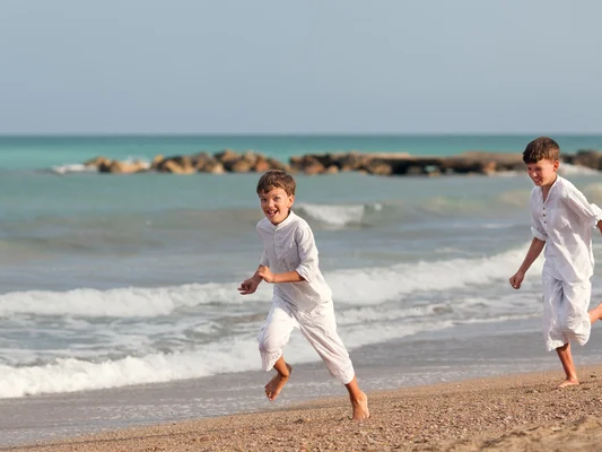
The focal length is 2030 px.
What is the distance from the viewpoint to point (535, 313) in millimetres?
22048

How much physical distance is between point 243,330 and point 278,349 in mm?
8810

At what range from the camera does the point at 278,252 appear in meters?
11.3

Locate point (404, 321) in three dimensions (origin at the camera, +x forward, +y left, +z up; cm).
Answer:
(2123, -109, -100)

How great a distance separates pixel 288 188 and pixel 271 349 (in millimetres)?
887

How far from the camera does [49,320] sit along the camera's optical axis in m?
20.9

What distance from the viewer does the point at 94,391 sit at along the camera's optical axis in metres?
15.2

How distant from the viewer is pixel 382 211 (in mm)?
51489

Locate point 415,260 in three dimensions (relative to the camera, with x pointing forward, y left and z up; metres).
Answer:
(32.40, -1.82, -0.55)

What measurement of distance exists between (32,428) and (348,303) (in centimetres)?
1143

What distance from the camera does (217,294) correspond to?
23.8 metres

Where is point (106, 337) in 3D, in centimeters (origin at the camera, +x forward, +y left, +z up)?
(1920, 183, -105)

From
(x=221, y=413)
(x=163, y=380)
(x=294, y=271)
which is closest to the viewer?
(x=294, y=271)

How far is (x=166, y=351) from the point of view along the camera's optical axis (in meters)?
17.9

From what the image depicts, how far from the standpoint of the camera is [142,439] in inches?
444

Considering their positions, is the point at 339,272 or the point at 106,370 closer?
the point at 106,370

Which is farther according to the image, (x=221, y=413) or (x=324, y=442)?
(x=221, y=413)

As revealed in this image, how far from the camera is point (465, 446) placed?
28.3 feet

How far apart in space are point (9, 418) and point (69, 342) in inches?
210

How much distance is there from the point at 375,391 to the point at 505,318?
7.42 m

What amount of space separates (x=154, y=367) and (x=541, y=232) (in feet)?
14.7

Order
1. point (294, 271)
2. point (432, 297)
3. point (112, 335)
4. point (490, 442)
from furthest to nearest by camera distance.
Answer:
point (432, 297), point (112, 335), point (294, 271), point (490, 442)

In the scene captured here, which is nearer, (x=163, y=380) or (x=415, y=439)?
(x=415, y=439)
